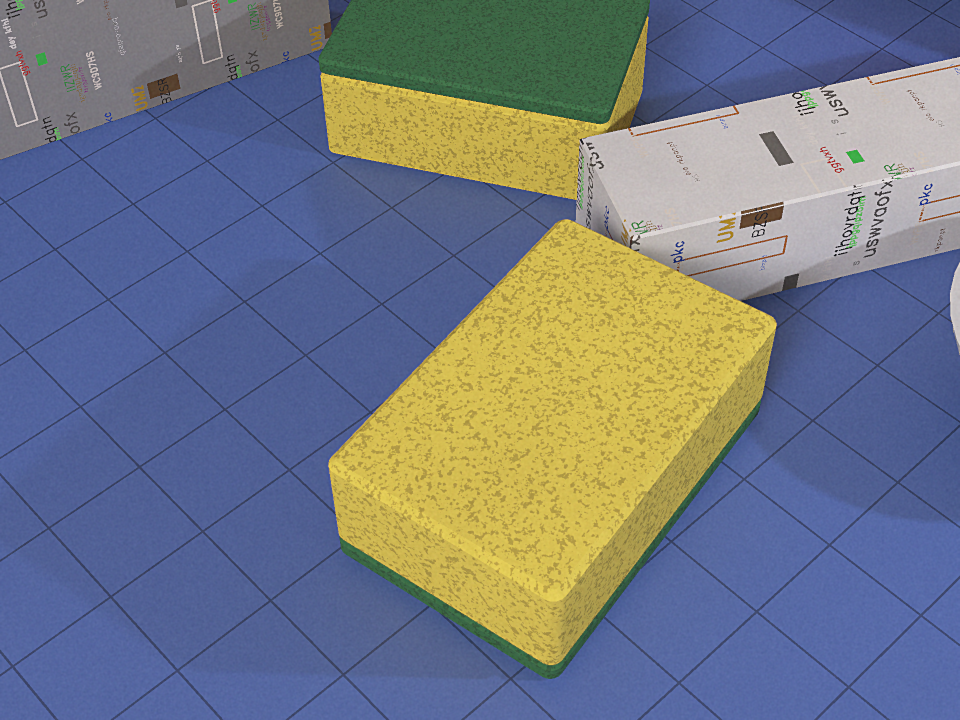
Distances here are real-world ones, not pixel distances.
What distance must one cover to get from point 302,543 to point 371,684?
0.046 m

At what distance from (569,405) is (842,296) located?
0.392 ft

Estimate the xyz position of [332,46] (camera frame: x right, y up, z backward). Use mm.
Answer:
(-46, 98, -478)

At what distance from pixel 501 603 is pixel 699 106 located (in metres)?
0.221

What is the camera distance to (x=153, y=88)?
0.515 metres

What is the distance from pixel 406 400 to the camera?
0.386 metres

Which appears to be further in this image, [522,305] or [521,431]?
[522,305]

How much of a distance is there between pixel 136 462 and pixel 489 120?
0.150 meters

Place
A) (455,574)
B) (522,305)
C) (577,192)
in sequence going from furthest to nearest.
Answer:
(577,192) > (522,305) > (455,574)

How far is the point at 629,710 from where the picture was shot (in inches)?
14.68

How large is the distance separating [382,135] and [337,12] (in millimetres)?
86

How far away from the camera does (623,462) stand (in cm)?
37.3

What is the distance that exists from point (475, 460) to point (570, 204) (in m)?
0.139

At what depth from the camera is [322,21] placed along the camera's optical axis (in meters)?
0.531

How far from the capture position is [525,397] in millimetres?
386

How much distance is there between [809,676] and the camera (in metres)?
0.378

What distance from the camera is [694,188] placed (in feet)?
1.429

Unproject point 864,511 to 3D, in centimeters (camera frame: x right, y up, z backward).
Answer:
(10.3, -4.1, -41.0)

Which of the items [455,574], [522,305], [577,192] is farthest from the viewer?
[577,192]

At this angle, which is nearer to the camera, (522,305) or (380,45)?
(522,305)

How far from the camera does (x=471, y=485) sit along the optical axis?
14.52 inches

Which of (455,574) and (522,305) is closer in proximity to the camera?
(455,574)

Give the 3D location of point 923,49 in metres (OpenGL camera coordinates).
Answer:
(0.156, 0.109, -0.536)
